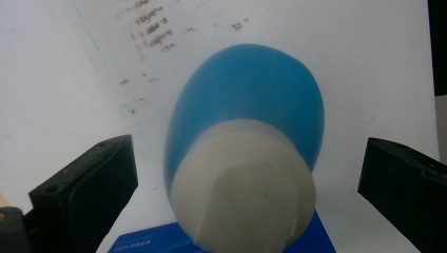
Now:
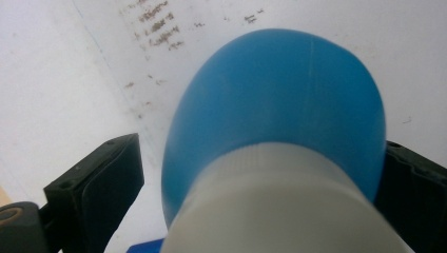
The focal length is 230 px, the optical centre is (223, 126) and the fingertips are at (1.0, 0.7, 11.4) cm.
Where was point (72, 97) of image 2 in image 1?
[67, 92]
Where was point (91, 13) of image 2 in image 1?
[89, 13]
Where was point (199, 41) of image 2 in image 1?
[190, 44]
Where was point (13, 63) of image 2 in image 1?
[10, 57]
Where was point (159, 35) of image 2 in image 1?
[154, 37]
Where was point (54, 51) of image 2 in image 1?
[51, 47]
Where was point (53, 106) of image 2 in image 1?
[47, 100]
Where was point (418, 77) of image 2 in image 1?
[380, 84]
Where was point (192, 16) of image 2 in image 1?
[184, 21]
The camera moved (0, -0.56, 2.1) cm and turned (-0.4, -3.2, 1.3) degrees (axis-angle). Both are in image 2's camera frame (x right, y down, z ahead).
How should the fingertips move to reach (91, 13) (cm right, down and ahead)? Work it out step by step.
Same point in image 1: (89, 13)
Lens distortion: small
Corrected for the turn = (89, 13) rotated by (0.4, 3.2, -1.3) degrees = (103, 17)
Shift in x = 103 − 91 = 12 px
Pixels from centre = 103 − 223 = -120 px
Depth = (focal length × move right − pixels from centre × move ahead) ÷ shift = (230 × 0 − (-120) × 2.1) ÷ 12 = (0 − (-252)) ÷ 12 = 252 ÷ 12 = 21.0 cm
Right of the camera ≈ -12.3 cm
Down from the camera ≈ -10.5 cm
Offset = (right, down, depth) − fingertips = (-12.3, -10.5, 21.0) − (1.0, 0.7, 11.4) = (-13.3, -11.2, 9.6) cm
Between the fingers? no
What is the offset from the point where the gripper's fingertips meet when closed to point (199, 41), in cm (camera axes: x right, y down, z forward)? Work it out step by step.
Same point in image 1: (190, 44)
Lens distortion: small
Corrected for the turn = (190, 44) rotated by (0.4, 3.2, -1.3) degrees = (201, 43)
Shift in x = 201 − 199 = 2 px, too small to triangulate
Depth ≈ 19.8 cm
Right of the camera = (x − centre x) × depth ÷ focal length = (199 − 223) × 19.8 ÷ 230 = -2.1 cm
Down from the camera = (y − centre y) × depth ÷ focal length = (41 − 126) × 19.8 ÷ 230 = -7.3 cm
Offset = (right, down, depth) − fingertips = (-2.1, -7.3, 19.8) − (1.0, 0.7, 11.4) = (-3.1, -8.0, 8.4) cm
Between the fingers? no
